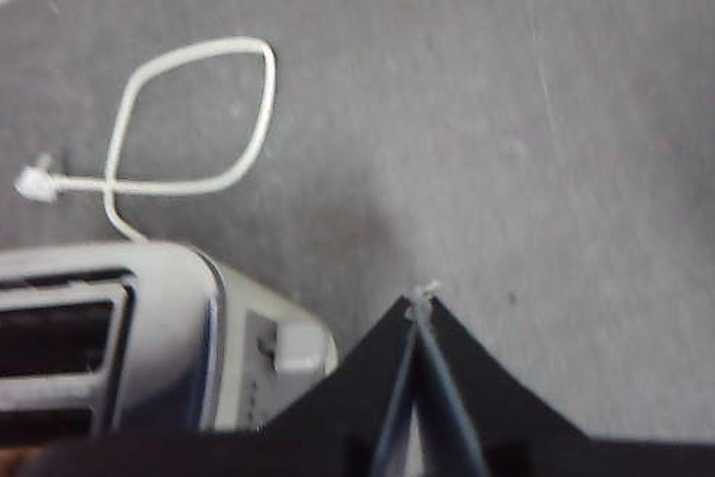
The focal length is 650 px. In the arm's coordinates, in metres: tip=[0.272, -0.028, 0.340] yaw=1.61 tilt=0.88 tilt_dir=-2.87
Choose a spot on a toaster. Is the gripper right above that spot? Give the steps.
Toaster: pixel (94, 337)
Going straight down, the gripper lands at: (559, 456)
Error right in the picture ≈ -0.215 m
Error up in the picture ≈ 0.043 m
Picture right, in the arm's axes = (cos(yaw), sin(yaw)) = (cos(1.61), sin(1.61)) = (-0.039, 0.999)
Picture up, in the arm's axes = (-sin(yaw), cos(yaw)) = (-0.999, -0.039)
Move = error right × picture right + error up × picture up = -0.215 × (-0.039, 0.999) + 0.043 × (-0.999, -0.039) = (-0.035, -0.216) m
New position = tip + move = (0.272, -0.028) + (-0.035, -0.216) = (0.237, -0.244) m
Length of the move = √((-0.035)² + (-0.216)²) = 0.219 m
Lined up (within 0.02 m)? 0.219 ≥ 0.02, so no
